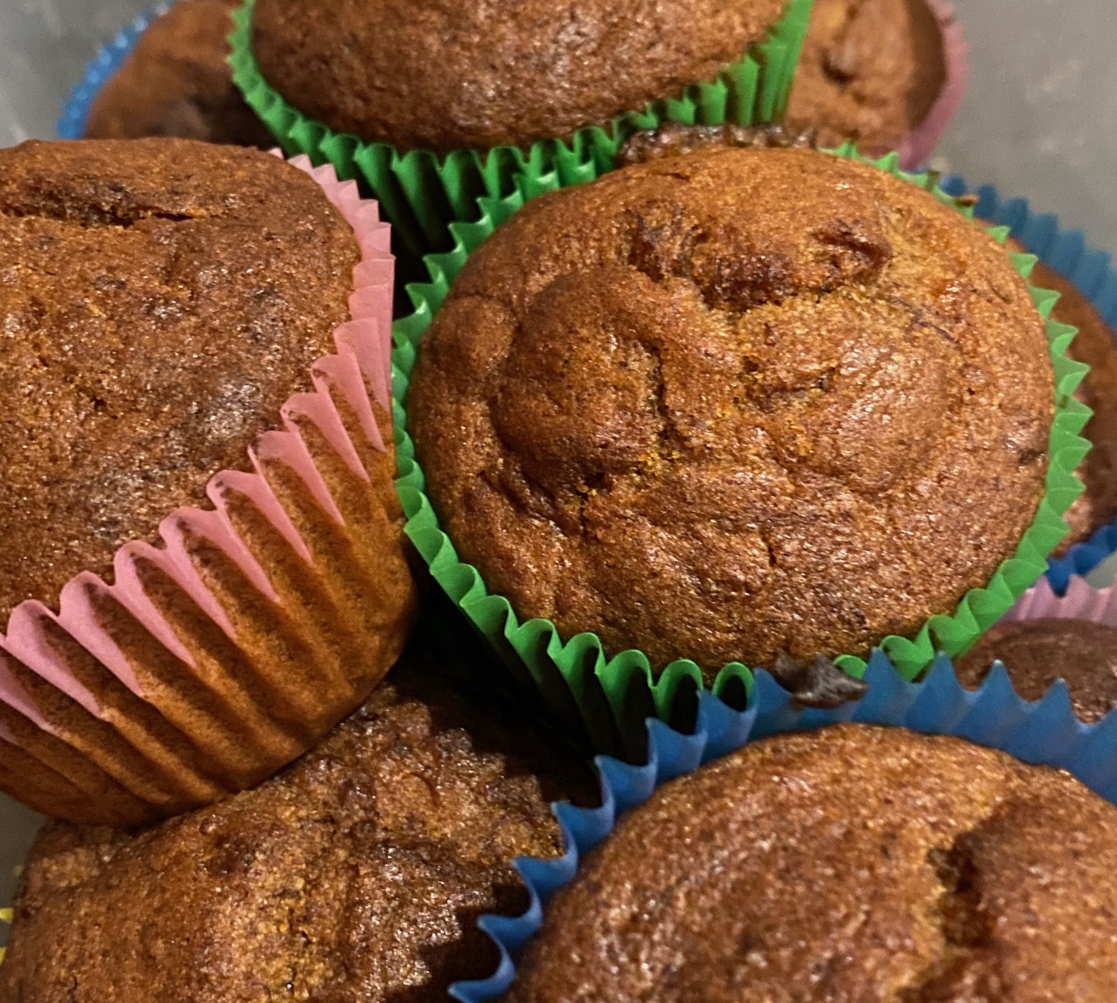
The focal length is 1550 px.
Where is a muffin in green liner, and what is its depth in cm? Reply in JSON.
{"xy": [674, 690], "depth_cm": 15.8}
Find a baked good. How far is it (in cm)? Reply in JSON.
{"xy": [736, 407], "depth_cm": 15.4}
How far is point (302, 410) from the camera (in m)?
0.153
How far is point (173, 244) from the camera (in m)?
0.157
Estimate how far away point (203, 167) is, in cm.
16.5
